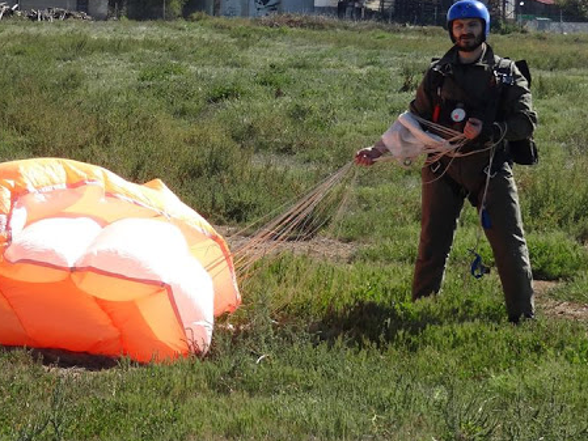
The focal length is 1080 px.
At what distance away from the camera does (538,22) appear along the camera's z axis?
71282 millimetres

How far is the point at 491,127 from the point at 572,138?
7547 mm

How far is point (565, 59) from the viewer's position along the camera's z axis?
2676 cm

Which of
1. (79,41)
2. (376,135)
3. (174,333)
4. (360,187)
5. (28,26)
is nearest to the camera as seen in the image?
(174,333)

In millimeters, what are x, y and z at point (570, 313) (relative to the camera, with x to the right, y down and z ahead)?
(1679, 565, 6596)

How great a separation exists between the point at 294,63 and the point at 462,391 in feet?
57.8

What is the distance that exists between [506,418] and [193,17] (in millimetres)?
54038

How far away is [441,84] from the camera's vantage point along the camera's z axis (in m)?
6.21

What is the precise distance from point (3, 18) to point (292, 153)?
38.5 meters

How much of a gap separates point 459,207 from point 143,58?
1624 cm

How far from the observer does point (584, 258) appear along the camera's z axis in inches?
306

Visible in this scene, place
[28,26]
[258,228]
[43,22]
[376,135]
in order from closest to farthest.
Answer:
[258,228] < [376,135] < [28,26] < [43,22]

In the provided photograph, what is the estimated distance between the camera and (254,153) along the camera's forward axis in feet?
40.3

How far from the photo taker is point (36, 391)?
4.75 meters

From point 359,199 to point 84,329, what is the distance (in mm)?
4801

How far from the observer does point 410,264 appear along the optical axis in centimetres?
775

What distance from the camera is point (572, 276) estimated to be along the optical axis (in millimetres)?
7538

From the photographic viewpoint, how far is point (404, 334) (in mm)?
5802

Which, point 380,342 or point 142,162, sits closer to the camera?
point 380,342

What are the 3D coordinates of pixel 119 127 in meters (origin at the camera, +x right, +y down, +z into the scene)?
(-1.97, -1.05, 12.25)

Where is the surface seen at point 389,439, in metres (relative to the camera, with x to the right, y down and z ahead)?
(0.38, 0.87, 4.31)

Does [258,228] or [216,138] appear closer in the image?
[258,228]

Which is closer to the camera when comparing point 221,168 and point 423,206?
point 423,206
